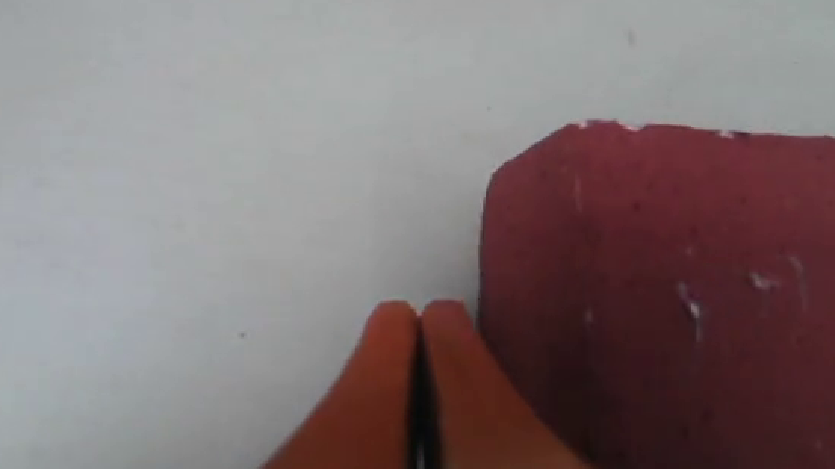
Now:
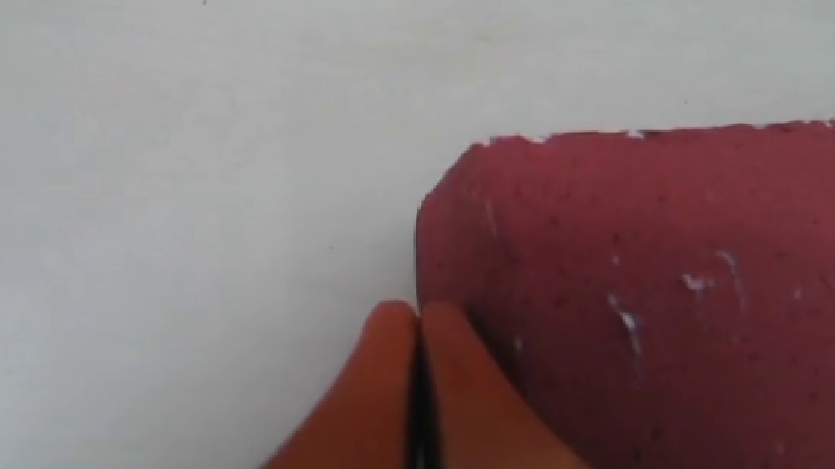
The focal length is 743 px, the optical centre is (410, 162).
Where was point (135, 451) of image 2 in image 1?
[334, 259]
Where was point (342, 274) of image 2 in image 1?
[508, 142]
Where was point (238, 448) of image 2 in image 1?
[414, 271]
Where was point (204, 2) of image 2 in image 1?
out of view
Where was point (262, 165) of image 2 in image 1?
[446, 40]
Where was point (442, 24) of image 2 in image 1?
out of view
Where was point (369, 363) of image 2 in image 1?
on the gripper
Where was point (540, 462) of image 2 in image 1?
on the gripper
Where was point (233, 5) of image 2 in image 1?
out of view
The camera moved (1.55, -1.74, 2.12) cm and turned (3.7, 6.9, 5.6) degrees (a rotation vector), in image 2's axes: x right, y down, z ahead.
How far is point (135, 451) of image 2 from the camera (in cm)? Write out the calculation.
Same point in image 1: (334, 259)
Lens distortion: small
Corrected for the turn = (334, 259) rotated by (-3.7, -6.9, -5.6) degrees = (253, 322)
Shift in y = 322 - 451 = -129 px
Pixels from centre = 322 - 162 = 160 px
Depth = (focal length * move down - pixels from centre * move ahead) / shift = (743 * (-1.74) - 160 * 2.12) / (-129) = (-1292.82 - 339.2) / (-129) = -1632.02 / (-129) = 12.7 cm
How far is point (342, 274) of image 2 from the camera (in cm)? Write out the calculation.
Same point in image 1: (508, 142)
Lens distortion: small
Corrected for the turn = (508, 142) rotated by (-3.7, -6.9, -5.6) degrees = (418, 185)
Shift in y = 185 - 274 = -89 px
Pixels from centre = 185 - 162 = 23 px
Depth = (focal length * move down - pixels from centre * move ahead) / shift = (743 * (-1.74) - 23 * 2.12) / (-89) = (-1292.82 - 48.76) / (-89) = -1341.58 / (-89) = 15.1 cm
